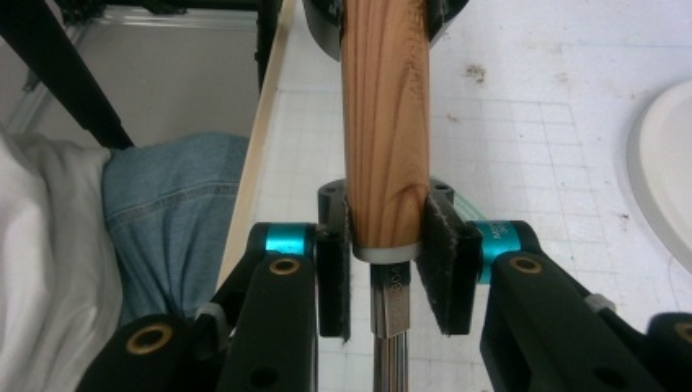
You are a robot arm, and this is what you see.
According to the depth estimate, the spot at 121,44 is 126.4 cm from the camera.
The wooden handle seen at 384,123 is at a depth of 8.5 cm.
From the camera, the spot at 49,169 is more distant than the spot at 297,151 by 4.5 cm.
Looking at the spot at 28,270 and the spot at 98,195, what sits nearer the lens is the spot at 28,270.
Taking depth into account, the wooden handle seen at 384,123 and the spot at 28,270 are 28.2 cm apart.
